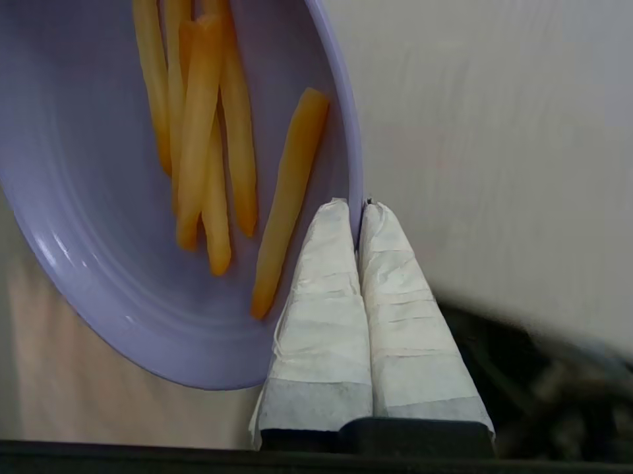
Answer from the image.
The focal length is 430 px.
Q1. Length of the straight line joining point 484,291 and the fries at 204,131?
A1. Around 20.3 cm.

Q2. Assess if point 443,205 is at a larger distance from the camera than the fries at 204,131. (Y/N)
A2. Y.

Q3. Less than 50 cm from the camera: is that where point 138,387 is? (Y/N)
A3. Y.

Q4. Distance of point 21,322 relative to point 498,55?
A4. Around 44.2 cm.

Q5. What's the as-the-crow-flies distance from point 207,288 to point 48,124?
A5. Around 11.2 cm.

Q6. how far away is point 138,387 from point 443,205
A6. Around 31.3 cm.

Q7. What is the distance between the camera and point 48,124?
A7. Around 20.3 cm.

